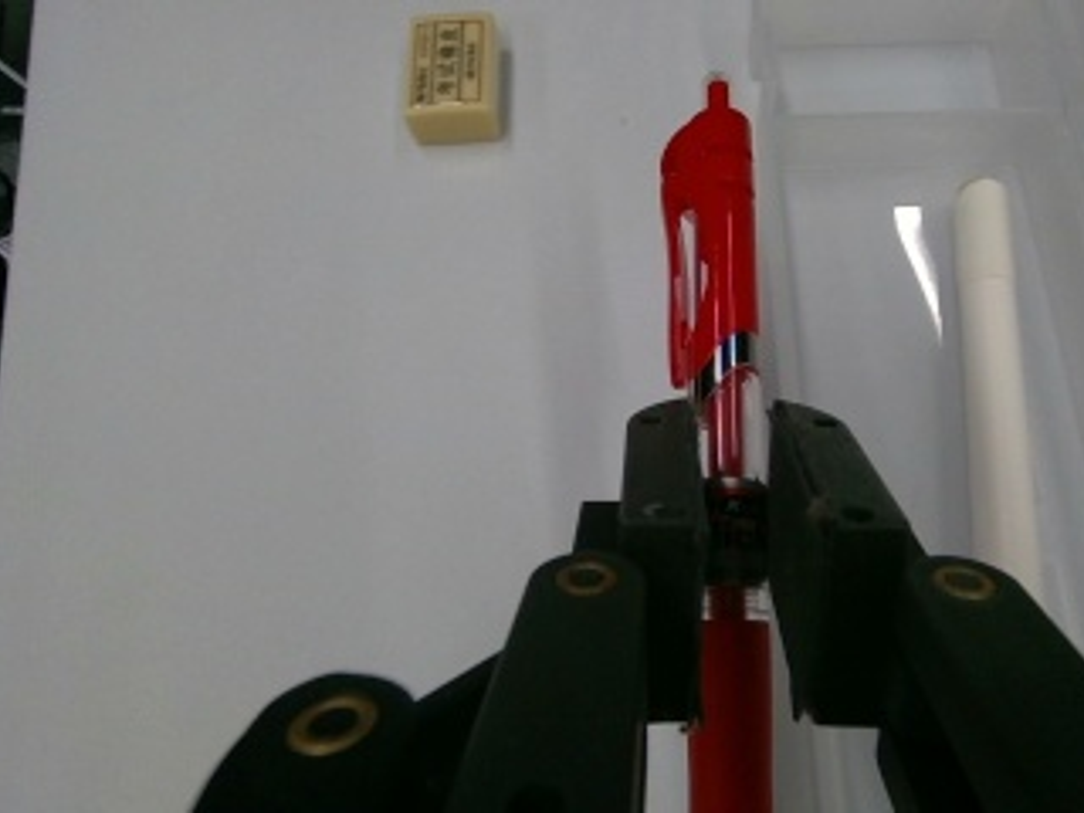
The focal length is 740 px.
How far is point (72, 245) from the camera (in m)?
0.188
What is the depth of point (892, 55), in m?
0.204
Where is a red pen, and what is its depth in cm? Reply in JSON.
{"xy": [709, 218], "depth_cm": 10.1}
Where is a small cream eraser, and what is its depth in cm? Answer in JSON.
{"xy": [455, 82], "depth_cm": 18.7}
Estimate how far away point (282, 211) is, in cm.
19.1
